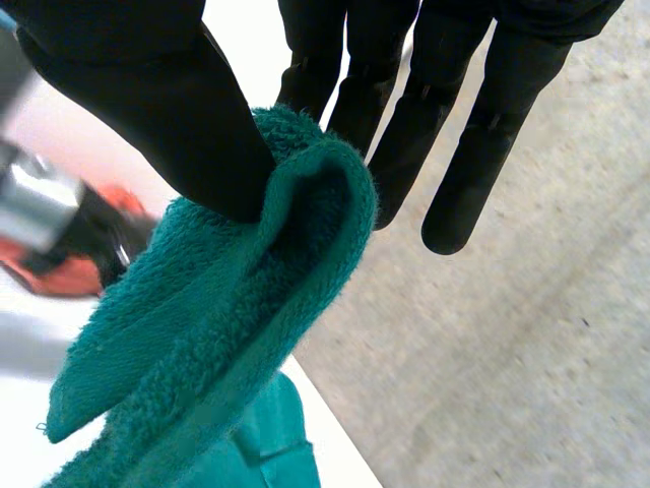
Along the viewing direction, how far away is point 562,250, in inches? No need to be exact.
25
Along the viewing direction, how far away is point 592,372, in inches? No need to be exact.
22
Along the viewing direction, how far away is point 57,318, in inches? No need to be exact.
19
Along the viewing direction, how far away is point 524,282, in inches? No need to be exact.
26
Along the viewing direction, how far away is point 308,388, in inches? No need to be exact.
31
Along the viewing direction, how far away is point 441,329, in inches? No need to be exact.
28
